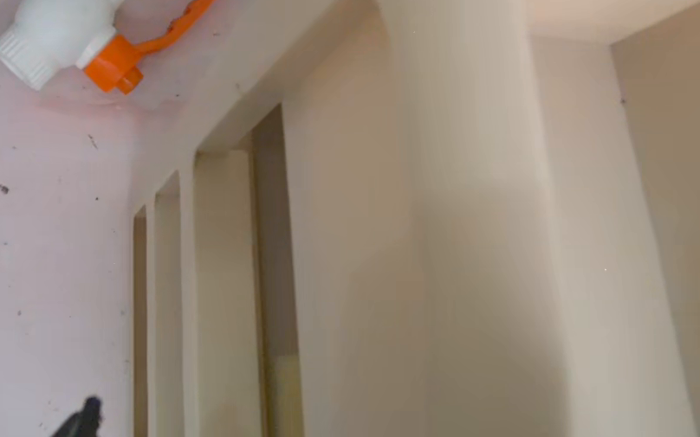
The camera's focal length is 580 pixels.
Operator: How much greater is the camera distance to pixel [33, 122] than to pixel [193, 285]? Give it in inches. Answer in JSON.
Robot: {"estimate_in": 5.4}
Operator: Tell me the distance from the viewpoint to pixel [86, 131]. Give it in inches. Answer in JSON.
Robot: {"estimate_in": 11.9}
Operator: is pixel [133, 155] behind the white valve located at [67, 16] depth-wise
Answer in JSON.
Robot: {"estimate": true}
Operator: Along the viewing direction, how far away is pixel [9, 75]? Give it in inches. Answer in JSON.
Robot: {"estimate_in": 11.3}
Operator: From where this photo was taken, how far away is pixel [11, 20]? Give it in inches. Answer in JSON.
Robot: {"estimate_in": 11.4}
Operator: Calculate the distance from pixel [193, 285] to the white valve located at [67, 16]. Give it in inches. Answer in JSON.
Robot: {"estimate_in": 7.3}
